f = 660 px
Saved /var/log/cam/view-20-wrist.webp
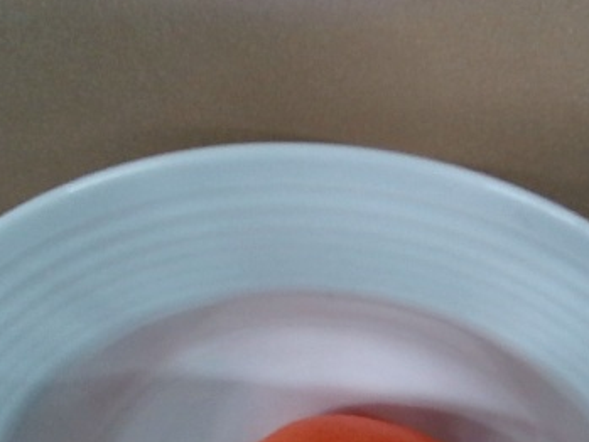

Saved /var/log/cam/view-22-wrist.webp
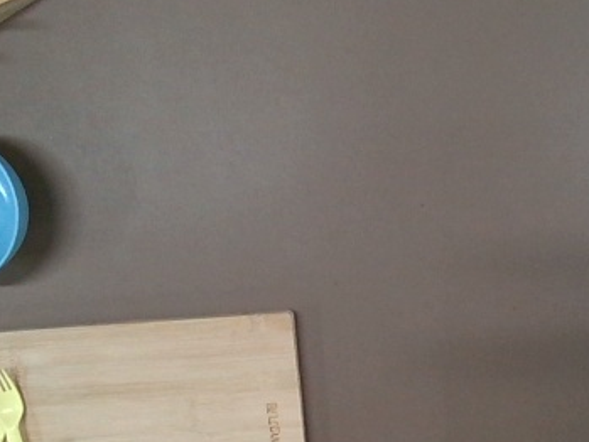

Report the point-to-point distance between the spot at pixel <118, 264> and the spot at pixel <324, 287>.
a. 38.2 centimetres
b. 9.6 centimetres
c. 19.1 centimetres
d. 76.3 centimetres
c
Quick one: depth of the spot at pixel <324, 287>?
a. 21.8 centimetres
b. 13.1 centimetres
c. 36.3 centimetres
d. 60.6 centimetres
d
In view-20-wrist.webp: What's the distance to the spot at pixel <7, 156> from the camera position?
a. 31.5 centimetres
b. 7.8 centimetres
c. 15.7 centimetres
c
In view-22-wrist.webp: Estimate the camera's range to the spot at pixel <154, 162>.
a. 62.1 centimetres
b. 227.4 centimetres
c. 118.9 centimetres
a
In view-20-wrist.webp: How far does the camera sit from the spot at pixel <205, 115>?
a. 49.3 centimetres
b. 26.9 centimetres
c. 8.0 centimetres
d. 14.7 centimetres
d
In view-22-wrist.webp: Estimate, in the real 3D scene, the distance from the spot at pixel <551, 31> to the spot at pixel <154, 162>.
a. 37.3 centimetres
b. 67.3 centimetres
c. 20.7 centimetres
a
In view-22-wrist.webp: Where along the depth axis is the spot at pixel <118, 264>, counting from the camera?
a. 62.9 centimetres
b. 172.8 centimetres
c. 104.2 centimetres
a
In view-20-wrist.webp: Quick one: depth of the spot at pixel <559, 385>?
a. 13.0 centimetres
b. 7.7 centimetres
a
